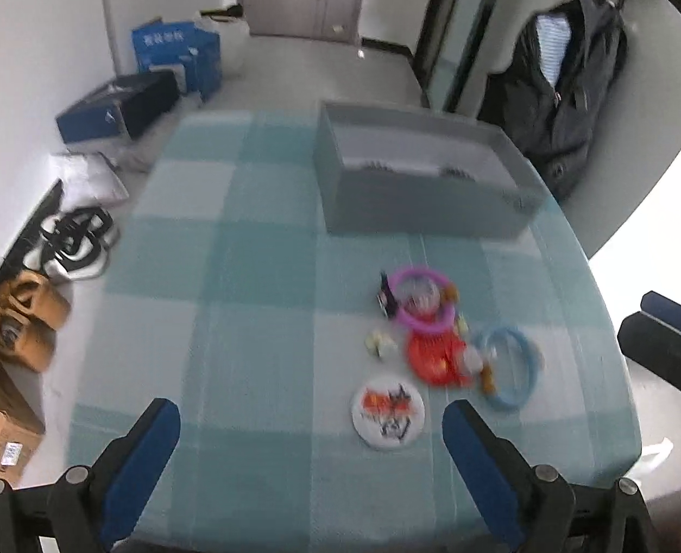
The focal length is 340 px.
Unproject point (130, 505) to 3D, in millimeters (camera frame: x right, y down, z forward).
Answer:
(-51, 55, 56)

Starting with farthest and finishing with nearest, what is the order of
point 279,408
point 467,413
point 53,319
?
point 53,319 → point 279,408 → point 467,413

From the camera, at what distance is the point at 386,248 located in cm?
25.1

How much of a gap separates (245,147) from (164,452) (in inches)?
11.05

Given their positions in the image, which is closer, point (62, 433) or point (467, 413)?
point (467, 413)

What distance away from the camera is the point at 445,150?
0.306 m

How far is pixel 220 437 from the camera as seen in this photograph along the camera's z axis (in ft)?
0.504

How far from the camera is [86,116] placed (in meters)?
0.651

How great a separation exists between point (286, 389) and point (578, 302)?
0.277 metres

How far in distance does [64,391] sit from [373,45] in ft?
8.380

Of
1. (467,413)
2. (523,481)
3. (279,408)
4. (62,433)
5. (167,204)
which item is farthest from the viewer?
(62,433)

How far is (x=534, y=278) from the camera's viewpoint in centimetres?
26.6

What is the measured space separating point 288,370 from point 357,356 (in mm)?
43

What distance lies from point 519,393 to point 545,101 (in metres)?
0.473

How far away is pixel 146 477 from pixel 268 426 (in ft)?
0.327

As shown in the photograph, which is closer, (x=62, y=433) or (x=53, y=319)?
(x=62, y=433)

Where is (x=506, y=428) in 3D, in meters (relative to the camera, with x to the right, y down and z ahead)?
(0.112, 0.096, 0.184)

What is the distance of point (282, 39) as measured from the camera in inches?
73.31

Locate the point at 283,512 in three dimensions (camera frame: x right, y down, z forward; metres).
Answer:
(-0.027, 0.119, 0.137)

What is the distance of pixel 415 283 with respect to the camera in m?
0.236

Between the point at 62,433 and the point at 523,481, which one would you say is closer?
the point at 523,481

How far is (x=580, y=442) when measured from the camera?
0.602ft

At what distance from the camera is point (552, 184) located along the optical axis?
1.556 ft
